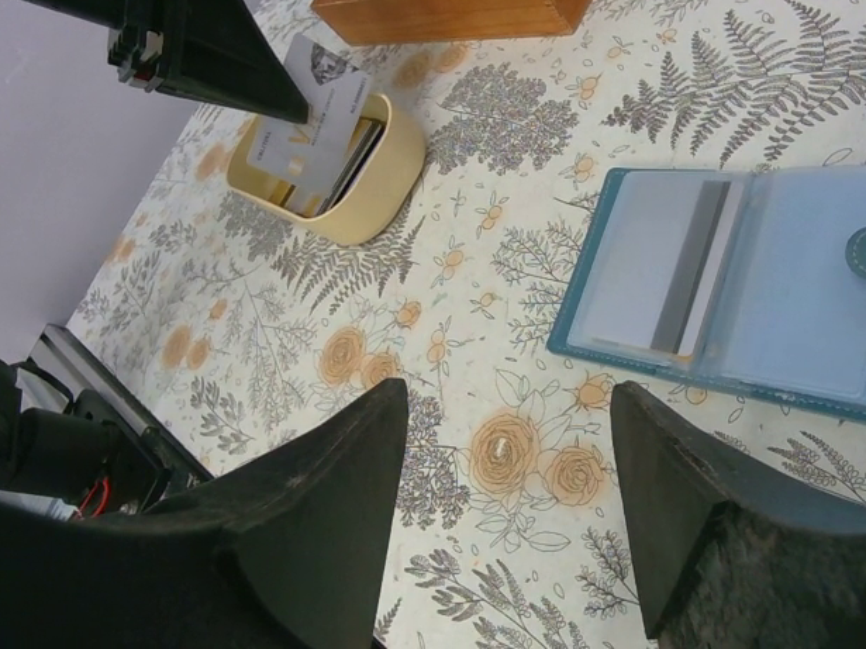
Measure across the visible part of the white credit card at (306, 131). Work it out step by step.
Actual size ~ 8.3 cm
Opposite edges: (286, 181), (338, 56)
Apparent size = sqrt((338 - 286)**2 + (181 - 56)**2) = 135 px
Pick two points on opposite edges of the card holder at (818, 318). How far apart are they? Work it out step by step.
Actual size ~ 9.7 cm
Opposite edges: (747, 394), (796, 170)
Apparent size = sqrt((796 - 747)**2 + (394 - 170)**2) = 229 px
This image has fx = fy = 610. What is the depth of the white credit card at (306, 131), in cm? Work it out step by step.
Distance = focal length * actual size / apparent size = 610 * 8.3 / 135 = 37.5 cm
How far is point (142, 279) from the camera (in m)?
0.605
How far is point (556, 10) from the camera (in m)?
0.376
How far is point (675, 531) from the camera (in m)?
0.091
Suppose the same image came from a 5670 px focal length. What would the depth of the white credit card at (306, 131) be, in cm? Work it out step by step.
Distance = focal length * actual size / apparent size = 5670 * 8.3 / 135 = 348.6 cm
